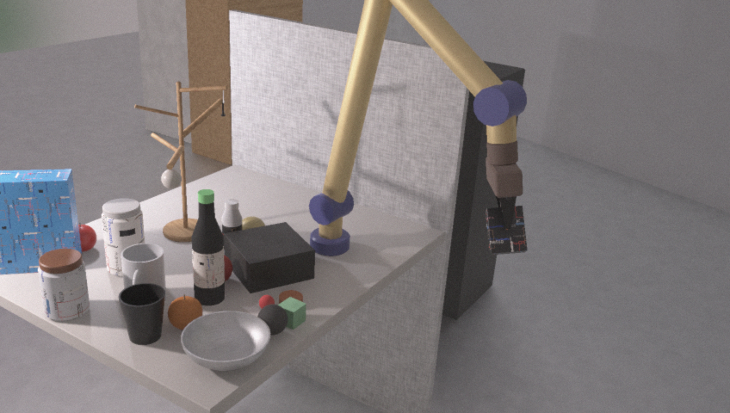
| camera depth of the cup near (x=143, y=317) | 1.25m. |
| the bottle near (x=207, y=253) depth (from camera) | 1.36m. |
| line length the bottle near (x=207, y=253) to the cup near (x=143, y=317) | 0.18m. |
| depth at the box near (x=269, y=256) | 1.46m. |
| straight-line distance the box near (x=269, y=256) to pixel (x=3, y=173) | 0.55m. |
